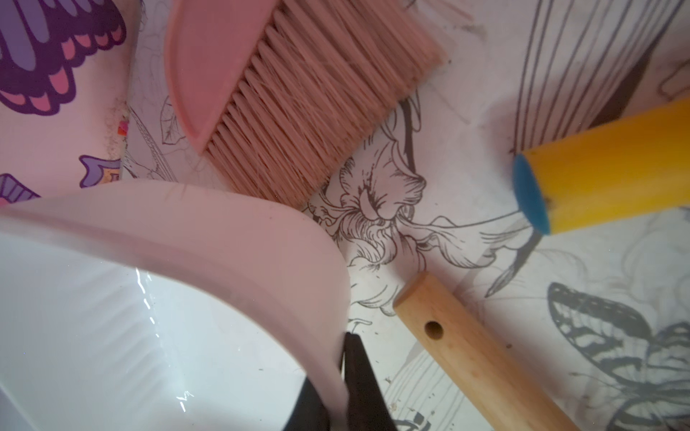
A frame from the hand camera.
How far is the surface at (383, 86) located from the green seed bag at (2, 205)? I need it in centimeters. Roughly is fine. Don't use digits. Not found.
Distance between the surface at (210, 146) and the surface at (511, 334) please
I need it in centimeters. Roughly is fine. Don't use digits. Eighteen centimetres.
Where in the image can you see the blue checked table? No blue checked table visible.
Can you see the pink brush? Yes.
